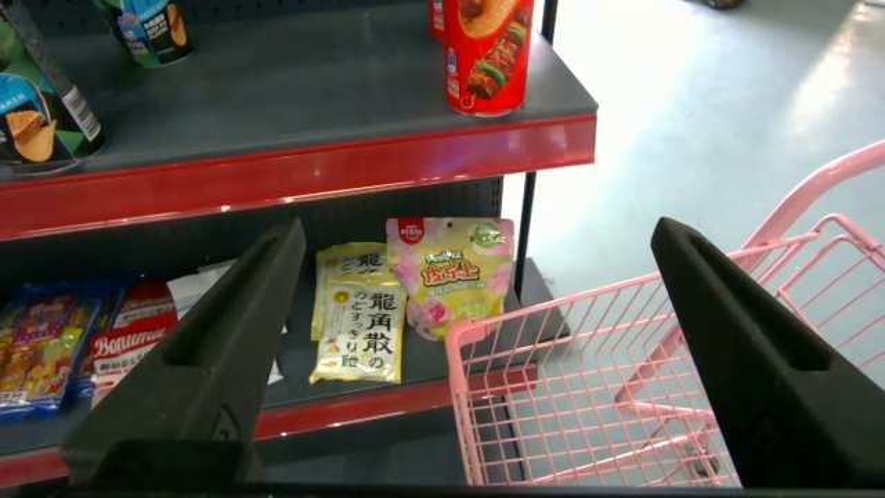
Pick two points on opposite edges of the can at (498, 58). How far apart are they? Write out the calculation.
Physical size ≈ 5.9 cm
Endpoints: (447, 58), (527, 58)
Apparent size = 527 - 447 = 80 px
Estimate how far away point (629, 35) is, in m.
2.576
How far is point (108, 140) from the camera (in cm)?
35.7
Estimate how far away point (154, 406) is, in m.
0.074
